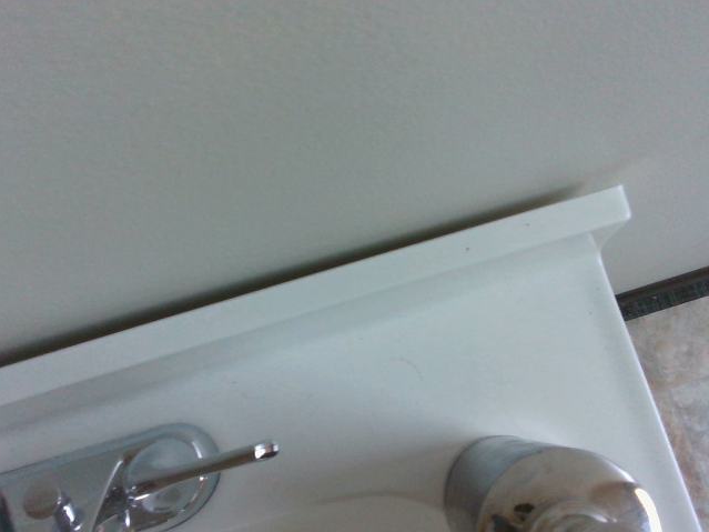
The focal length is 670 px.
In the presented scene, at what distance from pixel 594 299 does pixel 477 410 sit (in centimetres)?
9.2

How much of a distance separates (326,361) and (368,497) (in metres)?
0.08

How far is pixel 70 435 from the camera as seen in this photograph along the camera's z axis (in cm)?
37.0

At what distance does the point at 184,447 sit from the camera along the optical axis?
0.36 metres

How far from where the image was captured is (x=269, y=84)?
184 millimetres

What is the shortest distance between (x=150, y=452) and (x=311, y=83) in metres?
0.24

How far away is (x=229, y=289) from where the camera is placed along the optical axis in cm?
34.7

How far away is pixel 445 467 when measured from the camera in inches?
14.50

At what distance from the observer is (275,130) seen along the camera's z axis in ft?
0.68

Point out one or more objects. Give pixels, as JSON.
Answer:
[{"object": "faucet", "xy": [142, 482]}]

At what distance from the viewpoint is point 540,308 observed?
0.39 m

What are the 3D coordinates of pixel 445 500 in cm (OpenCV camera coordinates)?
(4.8, 12.3, 35.5)

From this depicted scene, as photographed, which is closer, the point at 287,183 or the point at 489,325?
the point at 287,183

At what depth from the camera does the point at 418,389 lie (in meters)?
0.38

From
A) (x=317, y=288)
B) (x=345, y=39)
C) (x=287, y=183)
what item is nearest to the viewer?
(x=345, y=39)

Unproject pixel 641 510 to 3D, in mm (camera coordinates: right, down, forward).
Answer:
(112, 95, 265)

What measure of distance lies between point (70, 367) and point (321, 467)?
13.9 cm

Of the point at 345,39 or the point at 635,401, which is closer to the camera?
the point at 345,39
